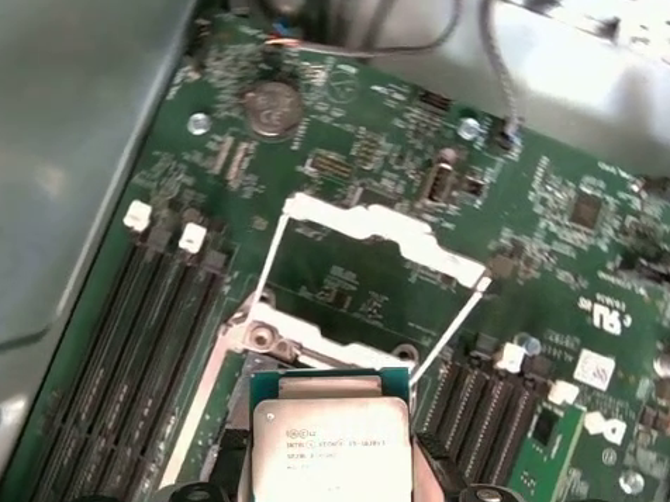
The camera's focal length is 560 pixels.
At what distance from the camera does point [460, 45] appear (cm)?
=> ~23 cm.
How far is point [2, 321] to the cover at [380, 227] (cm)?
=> ~11 cm.
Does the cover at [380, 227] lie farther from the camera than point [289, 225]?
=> No.
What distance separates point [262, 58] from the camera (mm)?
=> ~207 mm.
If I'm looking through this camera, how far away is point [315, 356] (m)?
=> ~0.20 m.
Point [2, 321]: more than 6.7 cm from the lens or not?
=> Yes.
